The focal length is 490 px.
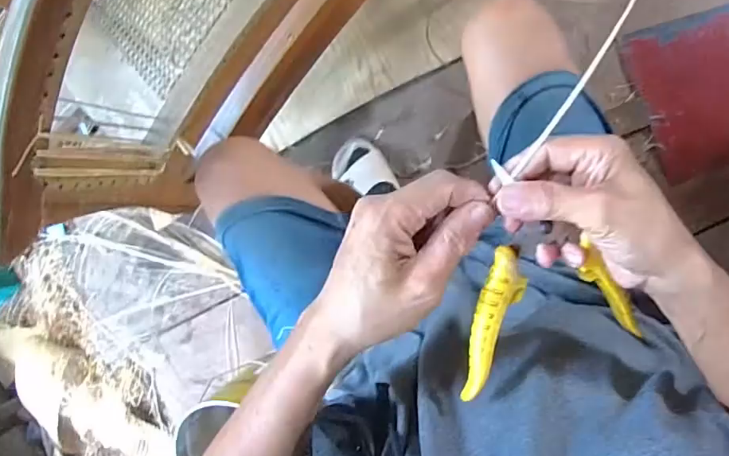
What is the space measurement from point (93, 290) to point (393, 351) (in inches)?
41.71

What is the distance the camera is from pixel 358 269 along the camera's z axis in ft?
0.894

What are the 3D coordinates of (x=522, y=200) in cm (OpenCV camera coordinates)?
(9.1, -1.6, 27.3)

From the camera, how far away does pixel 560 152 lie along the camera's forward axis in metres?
0.272

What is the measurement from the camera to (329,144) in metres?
0.958

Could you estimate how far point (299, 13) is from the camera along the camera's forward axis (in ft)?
1.585

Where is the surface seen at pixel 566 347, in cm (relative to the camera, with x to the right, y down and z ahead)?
(14.6, 9.0, 33.0)

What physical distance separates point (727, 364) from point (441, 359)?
0.684 ft

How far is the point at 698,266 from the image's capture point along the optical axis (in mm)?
237

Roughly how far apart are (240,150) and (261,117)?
8.3 centimetres

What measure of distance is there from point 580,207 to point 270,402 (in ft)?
0.742

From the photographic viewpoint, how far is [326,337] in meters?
0.285

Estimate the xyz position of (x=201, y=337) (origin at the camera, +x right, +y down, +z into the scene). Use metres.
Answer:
(-0.391, 0.247, 1.082)

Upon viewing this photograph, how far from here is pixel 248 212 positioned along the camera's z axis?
472 mm

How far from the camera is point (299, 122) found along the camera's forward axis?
37.48 inches

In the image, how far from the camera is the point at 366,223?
271 millimetres
